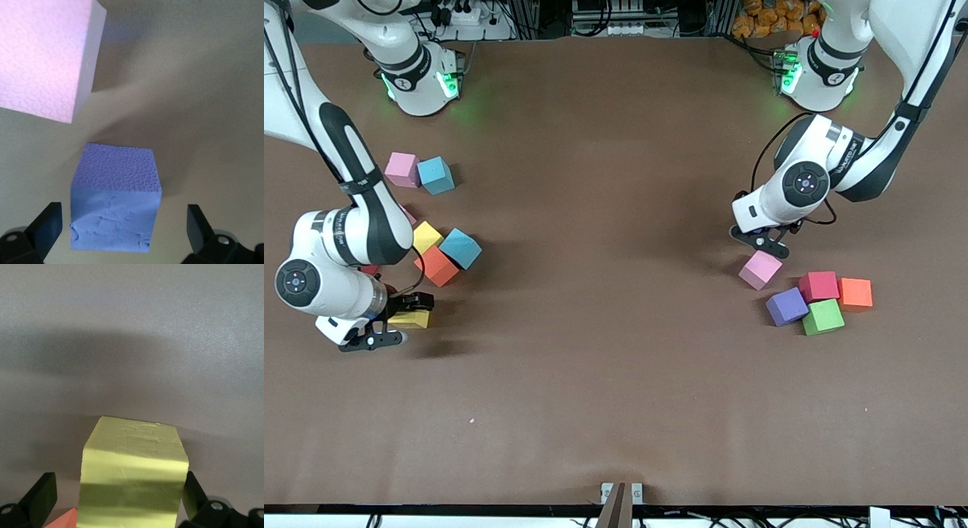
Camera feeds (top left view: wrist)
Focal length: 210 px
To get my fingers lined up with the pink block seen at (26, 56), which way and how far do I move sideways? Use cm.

4.0 centimeters to the left

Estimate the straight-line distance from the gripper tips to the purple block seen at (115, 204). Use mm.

27 millimeters

